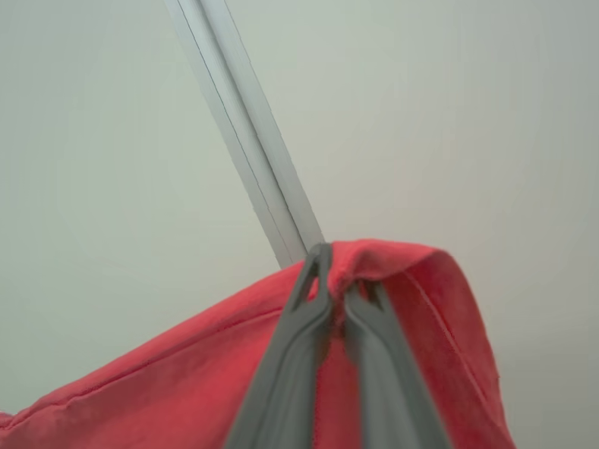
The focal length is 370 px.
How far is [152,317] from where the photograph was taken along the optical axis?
1.791 ft

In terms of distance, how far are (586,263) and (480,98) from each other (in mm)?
174

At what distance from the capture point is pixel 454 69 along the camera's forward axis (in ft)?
1.027

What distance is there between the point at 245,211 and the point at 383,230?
163 mm

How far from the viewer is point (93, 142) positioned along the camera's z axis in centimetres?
52.7

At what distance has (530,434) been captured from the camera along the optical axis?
0.355 m

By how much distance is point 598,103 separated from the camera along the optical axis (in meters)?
0.270

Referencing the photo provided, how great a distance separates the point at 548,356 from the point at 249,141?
38.0cm

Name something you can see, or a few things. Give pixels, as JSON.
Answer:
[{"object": "garment", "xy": [163, 420]}]

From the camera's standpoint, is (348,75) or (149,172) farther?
(149,172)

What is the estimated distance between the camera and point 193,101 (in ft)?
1.458

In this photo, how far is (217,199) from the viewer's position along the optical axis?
0.455 meters

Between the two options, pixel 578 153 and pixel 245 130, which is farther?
pixel 245 130

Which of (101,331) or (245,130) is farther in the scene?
(101,331)

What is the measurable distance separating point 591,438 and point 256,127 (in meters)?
0.474

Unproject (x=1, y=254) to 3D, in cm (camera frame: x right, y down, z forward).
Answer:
(-50.6, 5.2, 67.5)

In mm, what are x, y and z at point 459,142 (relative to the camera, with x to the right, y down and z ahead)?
(144, -74, 323)

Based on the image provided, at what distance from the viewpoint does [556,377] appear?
330mm
